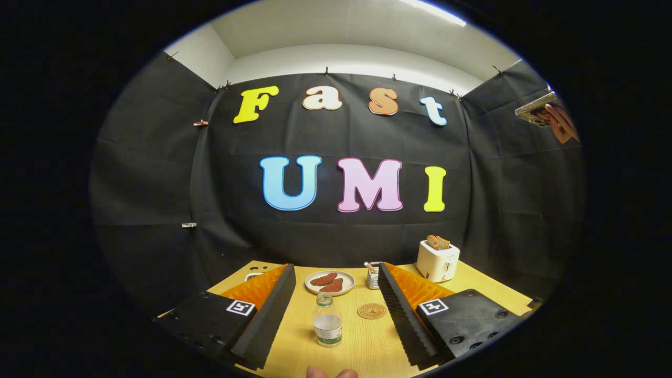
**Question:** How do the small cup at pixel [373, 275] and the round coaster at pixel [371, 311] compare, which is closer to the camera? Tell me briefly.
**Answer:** It looks like the round coaster is nearer.

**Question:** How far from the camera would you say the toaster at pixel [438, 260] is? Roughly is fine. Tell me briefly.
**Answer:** I'd say 55 cm.

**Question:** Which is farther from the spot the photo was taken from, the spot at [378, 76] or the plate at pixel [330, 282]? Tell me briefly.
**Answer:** The spot at [378, 76] is farther.

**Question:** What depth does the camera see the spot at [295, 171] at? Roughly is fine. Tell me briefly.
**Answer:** About 83 cm.

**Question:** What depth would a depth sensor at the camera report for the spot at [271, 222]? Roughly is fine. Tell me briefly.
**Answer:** Estimated at 81 cm.

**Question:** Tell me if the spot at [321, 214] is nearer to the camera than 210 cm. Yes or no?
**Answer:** Yes.

